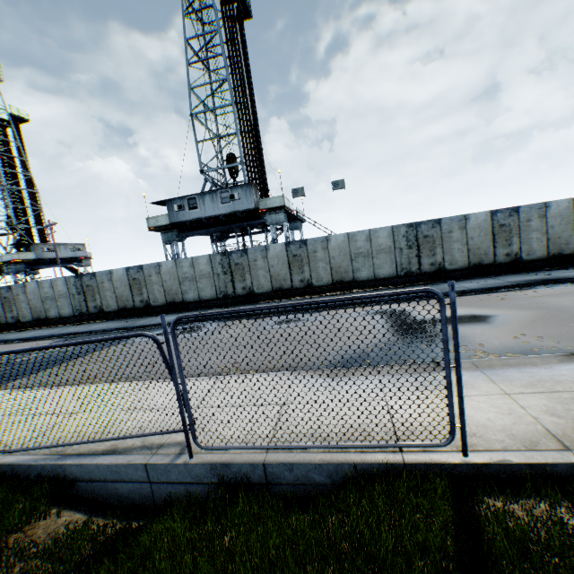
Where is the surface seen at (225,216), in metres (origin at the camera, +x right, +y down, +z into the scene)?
(-4.72, -5.41, 22.05)

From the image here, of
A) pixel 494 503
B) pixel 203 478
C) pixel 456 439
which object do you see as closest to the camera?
pixel 494 503

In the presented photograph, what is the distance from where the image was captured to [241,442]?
4.50 metres

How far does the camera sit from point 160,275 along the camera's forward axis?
1889 centimetres

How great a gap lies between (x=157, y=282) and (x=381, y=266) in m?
14.2

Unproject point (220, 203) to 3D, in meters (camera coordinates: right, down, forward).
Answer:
(-4.91, -6.17, 21.11)

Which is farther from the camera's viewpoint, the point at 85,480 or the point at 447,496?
the point at 85,480

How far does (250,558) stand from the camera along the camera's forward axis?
9.19 feet

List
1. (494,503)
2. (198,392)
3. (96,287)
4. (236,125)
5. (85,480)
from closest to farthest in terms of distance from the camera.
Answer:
(494,503) → (85,480) → (198,392) → (96,287) → (236,125)

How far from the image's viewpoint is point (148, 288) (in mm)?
19188

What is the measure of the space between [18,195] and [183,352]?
4643cm

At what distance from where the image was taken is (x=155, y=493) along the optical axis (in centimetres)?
441

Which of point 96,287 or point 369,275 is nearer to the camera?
point 369,275

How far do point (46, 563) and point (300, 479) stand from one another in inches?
119

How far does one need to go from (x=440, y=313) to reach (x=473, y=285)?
40.4 ft

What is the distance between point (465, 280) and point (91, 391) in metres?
16.7

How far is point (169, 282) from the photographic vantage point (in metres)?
18.8

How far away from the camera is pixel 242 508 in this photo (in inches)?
133

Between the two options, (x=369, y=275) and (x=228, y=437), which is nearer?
(x=228, y=437)

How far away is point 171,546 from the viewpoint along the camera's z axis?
3.16 metres

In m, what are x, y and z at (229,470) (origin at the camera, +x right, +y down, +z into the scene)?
(-0.83, 2.63, 4.11)

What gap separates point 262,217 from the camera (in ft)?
72.4

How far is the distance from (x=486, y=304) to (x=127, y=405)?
12067 millimetres
